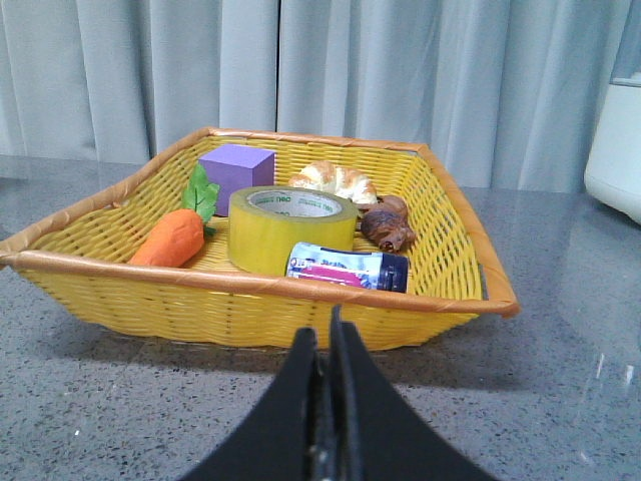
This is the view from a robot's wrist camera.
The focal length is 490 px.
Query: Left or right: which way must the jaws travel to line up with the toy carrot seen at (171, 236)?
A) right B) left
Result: B
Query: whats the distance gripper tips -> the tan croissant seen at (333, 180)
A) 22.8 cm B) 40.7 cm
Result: B
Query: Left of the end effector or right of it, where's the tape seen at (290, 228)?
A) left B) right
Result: A
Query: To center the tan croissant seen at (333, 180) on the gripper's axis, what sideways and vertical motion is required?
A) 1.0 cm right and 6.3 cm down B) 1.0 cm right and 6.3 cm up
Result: A
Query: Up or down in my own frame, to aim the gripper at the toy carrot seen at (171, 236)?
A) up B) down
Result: B
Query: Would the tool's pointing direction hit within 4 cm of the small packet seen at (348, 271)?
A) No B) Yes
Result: A
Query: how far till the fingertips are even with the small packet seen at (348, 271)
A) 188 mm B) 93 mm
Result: A
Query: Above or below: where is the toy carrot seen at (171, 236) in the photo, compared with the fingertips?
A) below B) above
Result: B
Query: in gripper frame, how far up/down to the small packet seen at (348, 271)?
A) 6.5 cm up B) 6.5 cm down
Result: B
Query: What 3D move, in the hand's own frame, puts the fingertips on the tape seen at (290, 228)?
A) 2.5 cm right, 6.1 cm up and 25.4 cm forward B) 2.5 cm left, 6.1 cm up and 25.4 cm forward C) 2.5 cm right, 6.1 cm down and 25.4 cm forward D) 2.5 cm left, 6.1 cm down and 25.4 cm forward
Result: D
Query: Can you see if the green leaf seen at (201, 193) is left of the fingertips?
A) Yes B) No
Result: A
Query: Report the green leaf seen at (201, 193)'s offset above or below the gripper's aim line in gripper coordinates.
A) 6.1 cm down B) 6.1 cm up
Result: A
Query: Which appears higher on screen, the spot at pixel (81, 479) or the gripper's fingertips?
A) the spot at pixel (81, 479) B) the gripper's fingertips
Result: B
